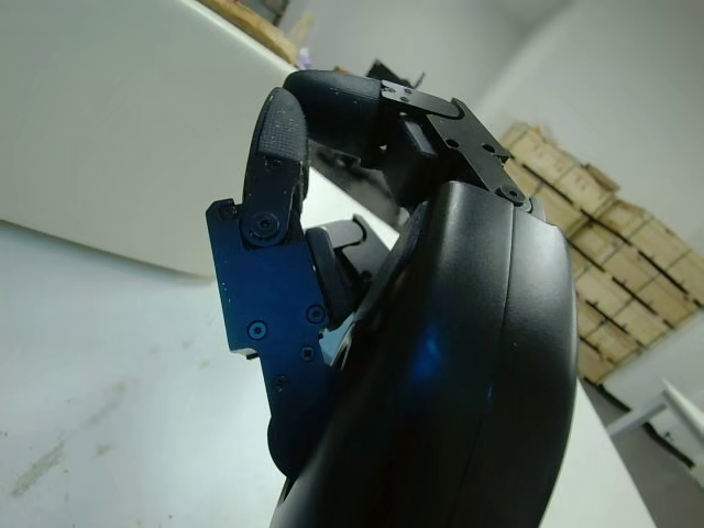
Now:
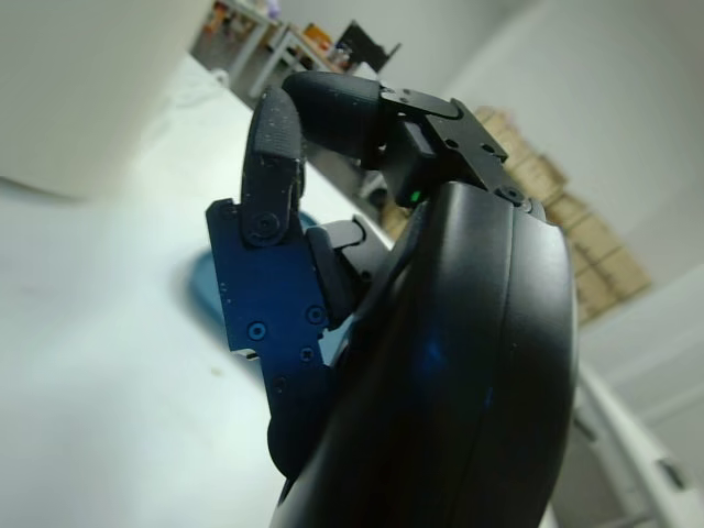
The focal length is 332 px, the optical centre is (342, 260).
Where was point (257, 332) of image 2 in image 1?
on the gripper
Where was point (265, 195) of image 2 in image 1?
on the gripper
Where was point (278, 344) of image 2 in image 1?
on the gripper
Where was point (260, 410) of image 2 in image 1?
hidden
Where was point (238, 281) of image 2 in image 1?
on the gripper
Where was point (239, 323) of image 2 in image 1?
on the gripper
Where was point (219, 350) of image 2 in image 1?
hidden
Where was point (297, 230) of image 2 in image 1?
on the gripper
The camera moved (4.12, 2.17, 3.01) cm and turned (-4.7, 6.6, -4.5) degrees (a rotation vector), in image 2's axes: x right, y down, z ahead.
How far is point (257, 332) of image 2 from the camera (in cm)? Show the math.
Match in image 1: it moves with the camera, so can't triangulate
Estimated depth ≈ 7.2 cm
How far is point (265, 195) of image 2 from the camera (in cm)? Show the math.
Match in image 1: it moves with the camera, so can't triangulate
Estimated depth ≈ 7.7 cm
